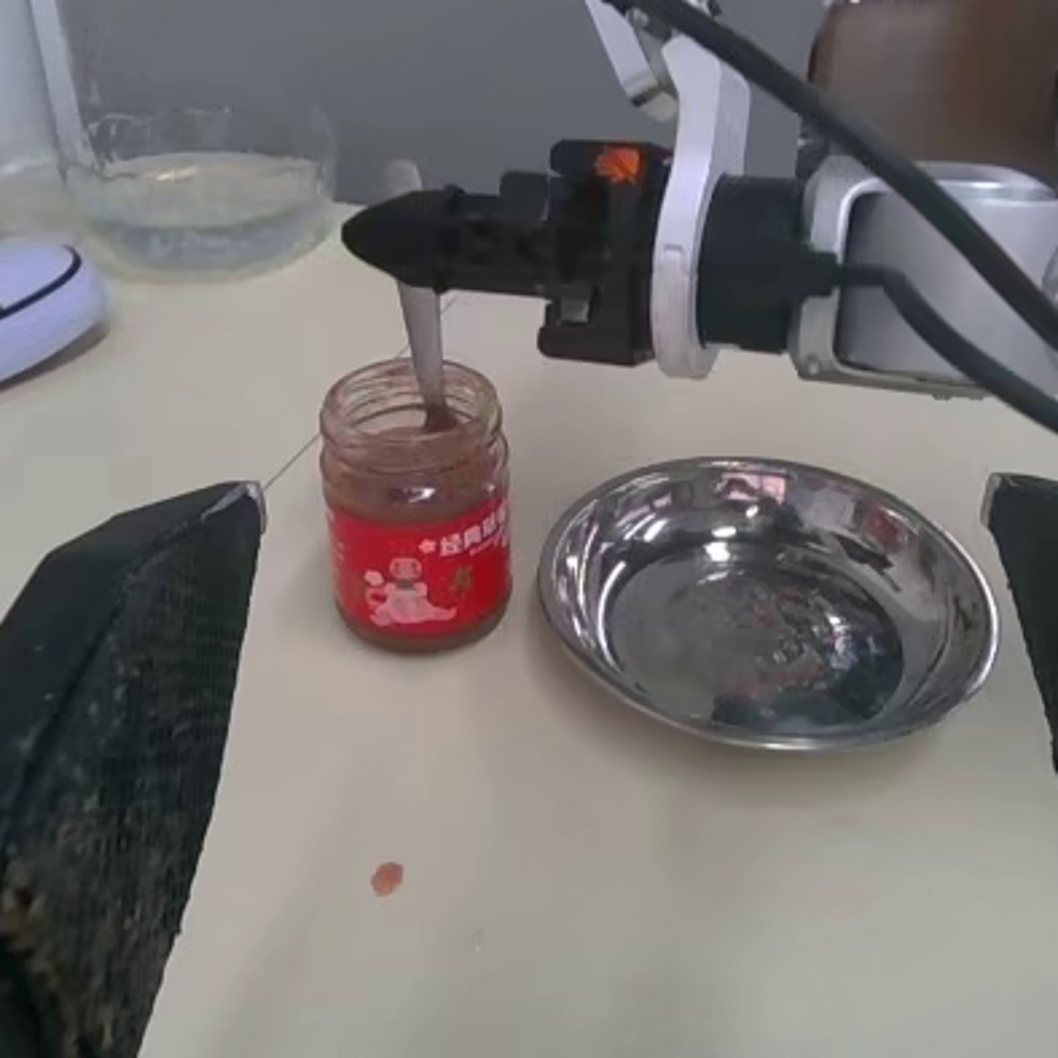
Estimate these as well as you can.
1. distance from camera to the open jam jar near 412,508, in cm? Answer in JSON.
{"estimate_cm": 31.1}
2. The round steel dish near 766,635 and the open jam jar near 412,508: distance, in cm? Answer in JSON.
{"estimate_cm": 12.3}
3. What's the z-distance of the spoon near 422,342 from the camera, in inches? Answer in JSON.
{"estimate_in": 12.1}
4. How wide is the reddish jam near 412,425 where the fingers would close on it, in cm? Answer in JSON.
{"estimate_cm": 5.3}
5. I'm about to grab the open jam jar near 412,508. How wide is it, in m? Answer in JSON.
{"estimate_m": 0.053}
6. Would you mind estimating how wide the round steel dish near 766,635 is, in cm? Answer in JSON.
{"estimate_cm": 14.0}
